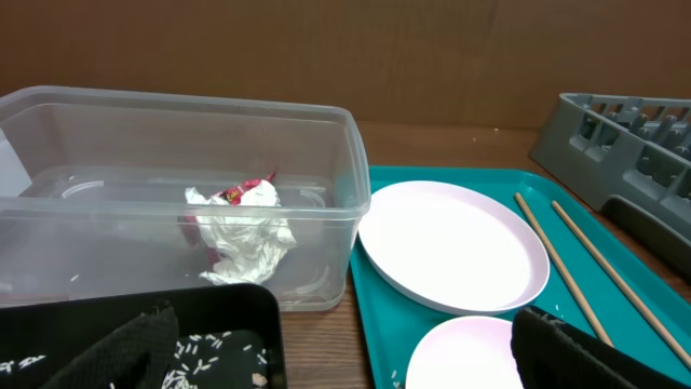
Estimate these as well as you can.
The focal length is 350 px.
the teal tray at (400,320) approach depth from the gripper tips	141 mm
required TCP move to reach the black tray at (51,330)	190 mm to the left, 104 mm down, 92 mm forward
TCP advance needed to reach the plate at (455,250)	224 mm
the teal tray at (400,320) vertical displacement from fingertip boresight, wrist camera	144 mm down
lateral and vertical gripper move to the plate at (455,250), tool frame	110 mm to the right, 133 mm down
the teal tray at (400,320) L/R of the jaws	right
